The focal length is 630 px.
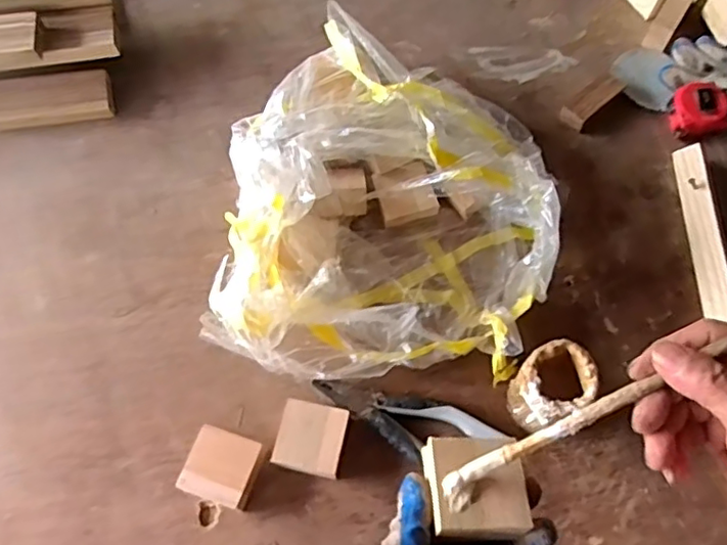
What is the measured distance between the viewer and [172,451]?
1.983ft

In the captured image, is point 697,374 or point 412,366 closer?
point 697,374

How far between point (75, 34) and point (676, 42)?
714mm

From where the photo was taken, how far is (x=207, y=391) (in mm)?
632

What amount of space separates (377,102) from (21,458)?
490 mm

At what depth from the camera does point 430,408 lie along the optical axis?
60.1 centimetres

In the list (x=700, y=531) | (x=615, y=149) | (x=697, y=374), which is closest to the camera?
(x=697, y=374)

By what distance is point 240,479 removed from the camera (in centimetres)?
56.4

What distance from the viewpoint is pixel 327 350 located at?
1.995 feet

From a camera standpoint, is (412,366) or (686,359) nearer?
(686,359)

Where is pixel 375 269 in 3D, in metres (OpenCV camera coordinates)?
(0.013, -0.003, 0.668)

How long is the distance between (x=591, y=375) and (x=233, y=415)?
0.34 metres

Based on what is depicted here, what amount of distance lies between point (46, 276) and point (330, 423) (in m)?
0.35

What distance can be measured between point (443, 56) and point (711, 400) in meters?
0.59

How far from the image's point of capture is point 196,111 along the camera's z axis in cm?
76.7

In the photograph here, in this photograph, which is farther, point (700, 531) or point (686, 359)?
point (700, 531)

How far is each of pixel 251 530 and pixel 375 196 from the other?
13.80 inches

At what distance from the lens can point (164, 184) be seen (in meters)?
0.73

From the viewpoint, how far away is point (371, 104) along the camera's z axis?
64.4 cm

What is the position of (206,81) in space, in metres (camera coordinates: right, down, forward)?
(-0.198, -0.240, 0.787)

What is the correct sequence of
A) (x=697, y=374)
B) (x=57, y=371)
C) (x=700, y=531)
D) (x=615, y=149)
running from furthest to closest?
(x=615, y=149) → (x=57, y=371) → (x=700, y=531) → (x=697, y=374)

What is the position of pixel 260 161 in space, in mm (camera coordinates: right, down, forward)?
(-101, -109, 612)

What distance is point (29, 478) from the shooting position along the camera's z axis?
1.939 ft
